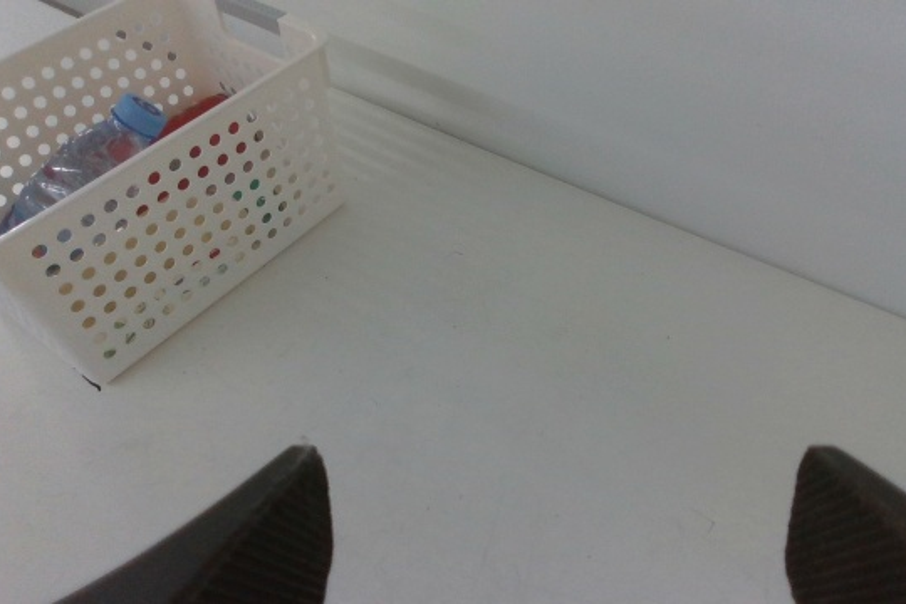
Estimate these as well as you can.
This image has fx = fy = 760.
[request] How much farther forward along the tool axis is the whole basket at x=183, y=202 than the fingertips (centimetres)? Return JSON.
[reply] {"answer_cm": 38.3}
[request] How far does the whole basket at x=183, y=202 sit to either side of the jaws (centimetres)? Return JSON. Count right as positive.
[reply] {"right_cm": -22.5}
